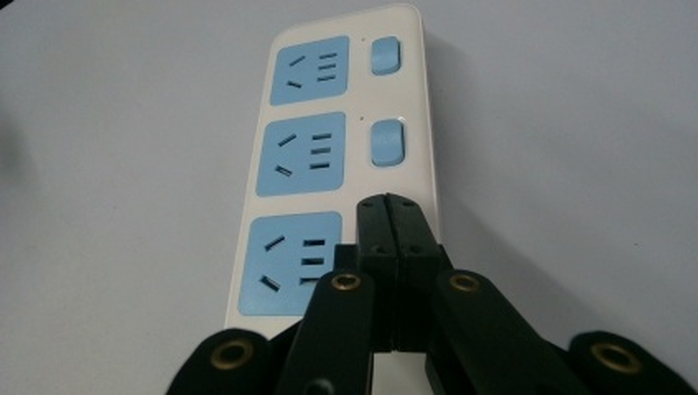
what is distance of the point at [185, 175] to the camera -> about 189 mm
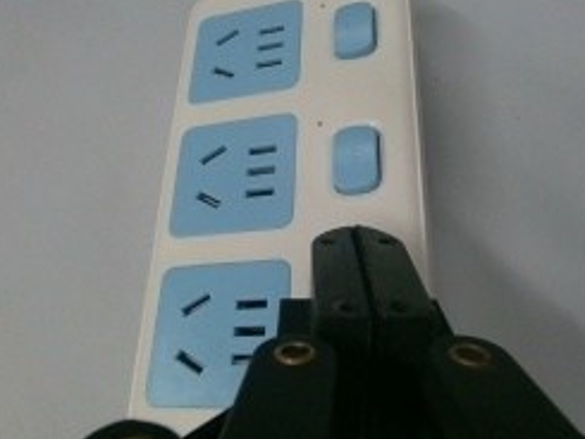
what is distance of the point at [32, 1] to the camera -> about 255 mm
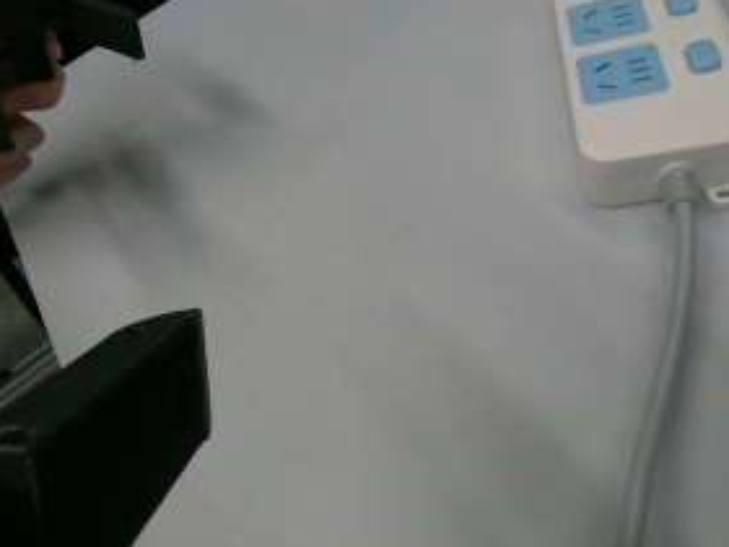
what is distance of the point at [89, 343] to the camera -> about 301 mm
